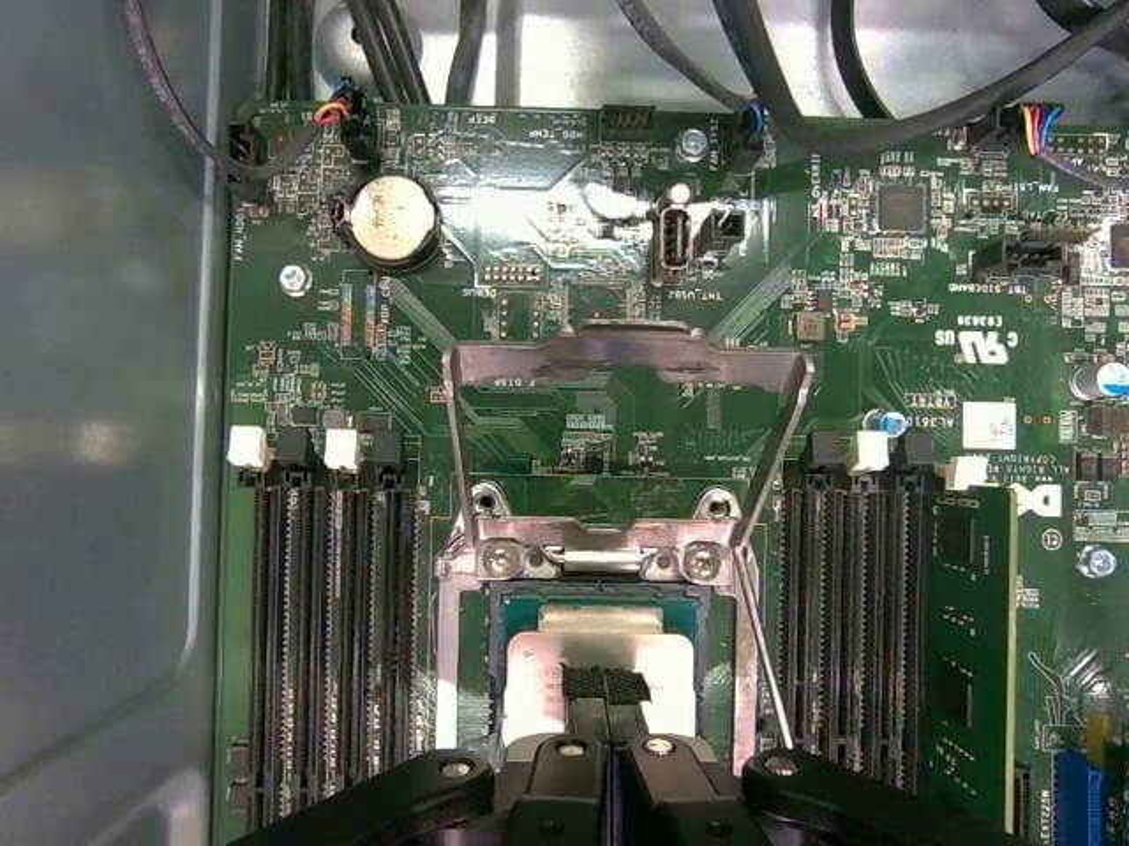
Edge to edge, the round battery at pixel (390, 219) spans 2.2 centimetres.
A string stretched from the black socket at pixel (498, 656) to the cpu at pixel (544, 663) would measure 1.1 centimetres.
